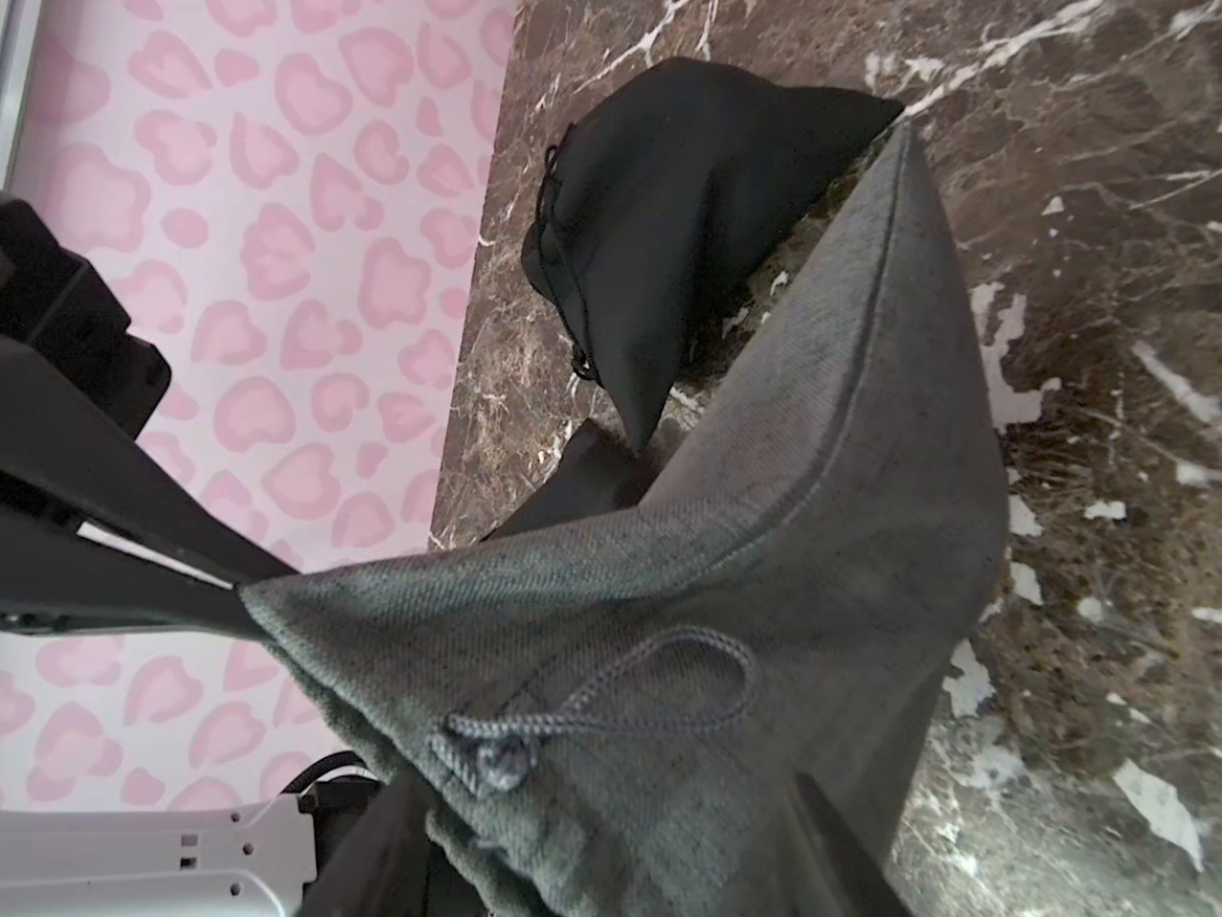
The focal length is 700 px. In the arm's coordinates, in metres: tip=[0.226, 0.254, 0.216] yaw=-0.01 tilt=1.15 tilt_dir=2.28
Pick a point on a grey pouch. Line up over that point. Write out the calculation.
Grey pouch: pixel (611, 674)
Where the gripper would land: (1187, 722)
Error right in the image ≈ -0.037 m
Error up in the image ≈ 0.015 m
Image right, in the arm's axes = (cos(yaw), sin(yaw)) = (cos(-0.01), sin(-0.01)) = (1.000, -0.010)
Image up, in the arm's axes = (-sin(yaw), cos(yaw)) = (0.010, 1.000)
Move = error right * image right + error up * image up = -0.037 * (1.000, -0.010) + 0.015 * (0.010, 1.000) = (-0.037, 0.015) m
New position = tip + move = (0.226, 0.254) + (-0.037, 0.015) = (0.189, 0.269) m
Distance to move = sqrt((-0.037)^2 + 0.015^2) = 0.040 m
Lined up to begin with (within 0.02 m)? 0.040 >= 0.02, so no
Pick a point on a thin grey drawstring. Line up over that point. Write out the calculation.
Thin grey drawstring: pixel (492, 757)
Where the gripper would land: (1187, 722)
Error right in the image ≈ -0.045 m
Error up in the image ≈ 0.001 m
Image right, in the arm's axes = (cos(yaw), sin(yaw)) = (cos(-0.01), sin(-0.01)) = (1.000, -0.010)
Image up, in the arm's axes = (-sin(yaw), cos(yaw)) = (0.010, 1.000)
Move = error right * image right + error up * image up = -0.045 * (1.000, -0.010) + 0.001 * (0.010, 1.000) = (-0.045, 0.001) m
New position = tip + move = (0.226, 0.254) + (-0.045, 0.001) = (0.181, 0.255) m
Distance to move = sqrt((-0.045)^2 + 0.001^2) = 0.045 m
Lined up to begin with (within 0.02 m)? 0.045 >= 0.02, so no
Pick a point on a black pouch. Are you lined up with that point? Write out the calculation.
Black pouch: pixel (701, 159)
Where the gripper would land: (1187, 722)
Error right in the image ≈ -0.111 m
Error up in the image ≈ 0.213 m
Image right, in the arm's axes = (cos(yaw), sin(yaw)) = (cos(-0.01), sin(-0.01)) = (1.000, -0.010)
Image up, in the arm's axes = (-sin(yaw), cos(yaw)) = (0.010, 1.000)
Move = error right * image right + error up * image up = -0.111 * (1.000, -0.010) + 0.213 * (0.010, 1.000) = (-0.109, 0.214) m
New position = tip + move = (0.226, 0.254) + (-0.109, 0.214) = (0.117, 0.468) m
Distance to move = sqrt((-0.109)^2 + 0.214^2) = 0.240 m
Lined up (within 0.02 m)? 0.240 >= 0.02, so no
